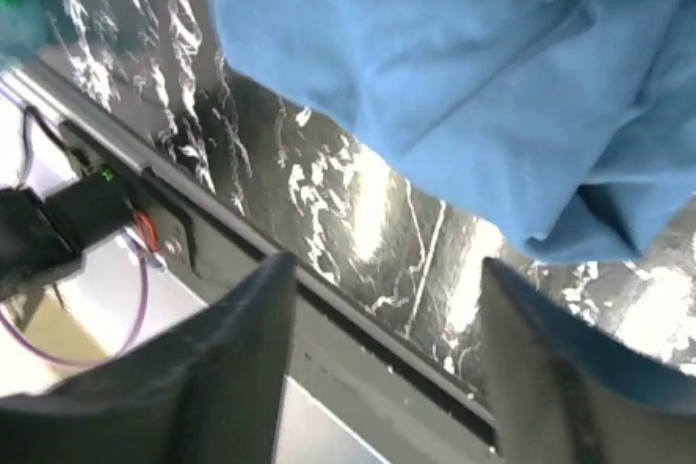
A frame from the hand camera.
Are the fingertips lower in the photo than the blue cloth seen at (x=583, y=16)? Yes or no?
yes
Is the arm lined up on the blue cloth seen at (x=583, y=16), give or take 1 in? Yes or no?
no
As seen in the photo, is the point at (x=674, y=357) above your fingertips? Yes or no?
no
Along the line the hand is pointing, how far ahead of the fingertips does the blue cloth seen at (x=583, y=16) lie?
6.8 cm
